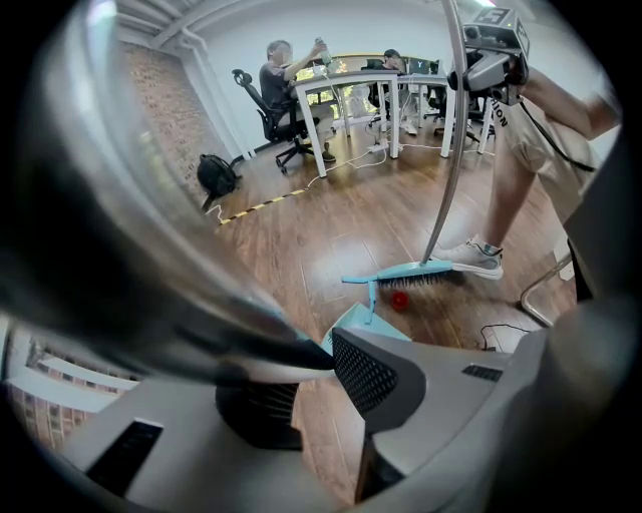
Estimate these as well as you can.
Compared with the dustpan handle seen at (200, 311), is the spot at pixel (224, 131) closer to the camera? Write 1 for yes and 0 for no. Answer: 0
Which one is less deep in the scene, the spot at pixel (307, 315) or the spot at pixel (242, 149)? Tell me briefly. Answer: The spot at pixel (307, 315) sits closer.
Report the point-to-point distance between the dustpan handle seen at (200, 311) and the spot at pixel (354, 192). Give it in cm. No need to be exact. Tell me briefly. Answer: Approximately 113 cm.
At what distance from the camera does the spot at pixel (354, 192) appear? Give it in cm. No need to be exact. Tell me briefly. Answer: The spot at pixel (354, 192) sits about 103 cm away.
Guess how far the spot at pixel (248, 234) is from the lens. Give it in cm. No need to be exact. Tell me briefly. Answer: About 102 cm from the camera.
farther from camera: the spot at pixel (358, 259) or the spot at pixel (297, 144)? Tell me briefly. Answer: The spot at pixel (297, 144) is the more distant one.
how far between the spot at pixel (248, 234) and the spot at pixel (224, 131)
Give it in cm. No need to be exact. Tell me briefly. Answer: approx 254 cm
